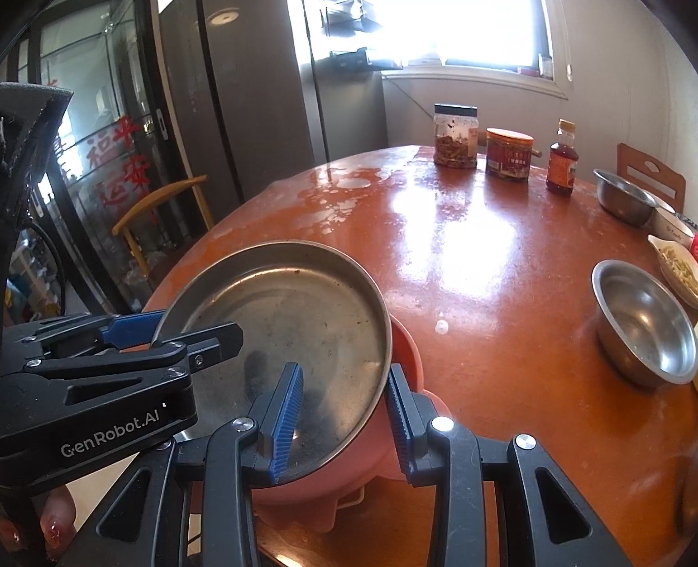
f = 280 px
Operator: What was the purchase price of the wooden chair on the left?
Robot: The photo cannot show that.
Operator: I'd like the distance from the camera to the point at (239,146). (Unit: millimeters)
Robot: The distance from the camera to the point at (239,146) comes out to 1028 mm.
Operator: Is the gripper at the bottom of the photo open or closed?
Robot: The gripper is open, with its jaws apart.
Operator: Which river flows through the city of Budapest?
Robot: The Danube
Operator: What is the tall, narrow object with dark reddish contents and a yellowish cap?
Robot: A bottle
